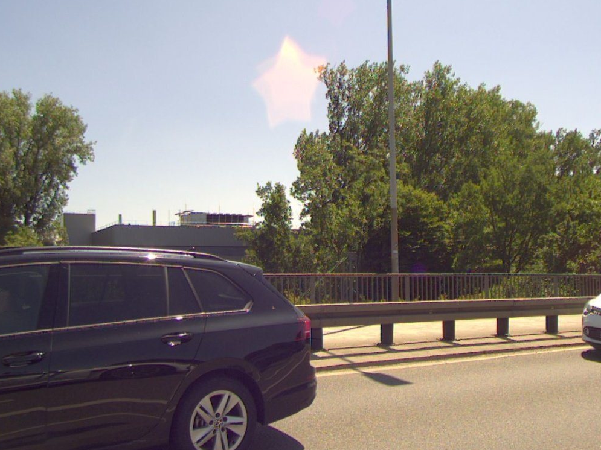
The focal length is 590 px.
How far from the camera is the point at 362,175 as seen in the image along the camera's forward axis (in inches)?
1814

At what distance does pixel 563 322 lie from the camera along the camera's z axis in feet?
39.4

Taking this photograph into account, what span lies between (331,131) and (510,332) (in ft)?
213

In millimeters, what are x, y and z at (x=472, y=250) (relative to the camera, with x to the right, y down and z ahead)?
(12595, 1830, 44451)

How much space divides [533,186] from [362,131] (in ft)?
89.4

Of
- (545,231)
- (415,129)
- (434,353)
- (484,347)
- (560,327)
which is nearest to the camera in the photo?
(434,353)

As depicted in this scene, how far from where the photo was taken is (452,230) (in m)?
50.9

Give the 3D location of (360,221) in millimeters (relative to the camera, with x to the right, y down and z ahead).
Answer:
(4655, -215, 46928)

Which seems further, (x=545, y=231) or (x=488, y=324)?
(x=545, y=231)

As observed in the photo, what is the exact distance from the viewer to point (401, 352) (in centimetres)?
835

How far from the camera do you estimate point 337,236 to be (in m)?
45.6

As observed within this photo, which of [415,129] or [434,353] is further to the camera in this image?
[415,129]

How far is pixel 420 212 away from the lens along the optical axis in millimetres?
48578

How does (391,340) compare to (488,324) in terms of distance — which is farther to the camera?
(488,324)

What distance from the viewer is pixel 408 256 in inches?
1928

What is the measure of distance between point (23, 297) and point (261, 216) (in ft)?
138

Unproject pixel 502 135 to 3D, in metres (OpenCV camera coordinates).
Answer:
(23.00, -9.77, 69.76)

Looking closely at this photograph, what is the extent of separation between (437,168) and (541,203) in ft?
98.0

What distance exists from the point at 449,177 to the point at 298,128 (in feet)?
75.2

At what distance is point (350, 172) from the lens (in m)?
47.0

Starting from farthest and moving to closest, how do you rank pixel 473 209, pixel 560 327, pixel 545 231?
1. pixel 473 209
2. pixel 545 231
3. pixel 560 327

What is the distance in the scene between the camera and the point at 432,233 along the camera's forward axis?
170 feet

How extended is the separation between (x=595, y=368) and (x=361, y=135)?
62722 millimetres
